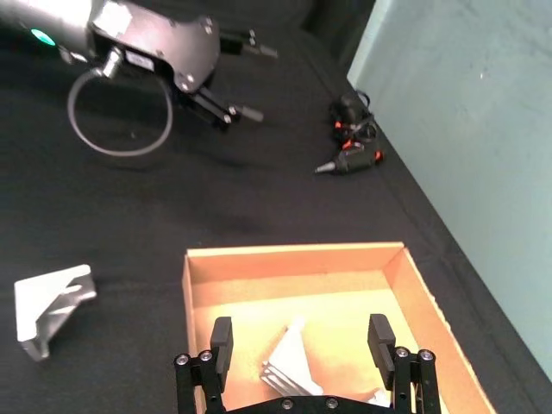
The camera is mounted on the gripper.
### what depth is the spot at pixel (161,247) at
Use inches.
11.4 in

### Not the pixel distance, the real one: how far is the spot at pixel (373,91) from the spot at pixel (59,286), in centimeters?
99.5 cm

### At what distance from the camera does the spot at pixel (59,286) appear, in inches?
8.2 in

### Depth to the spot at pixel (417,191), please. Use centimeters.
45.5 cm

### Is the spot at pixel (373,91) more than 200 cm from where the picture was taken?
no

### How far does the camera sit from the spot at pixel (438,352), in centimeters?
28.0 cm

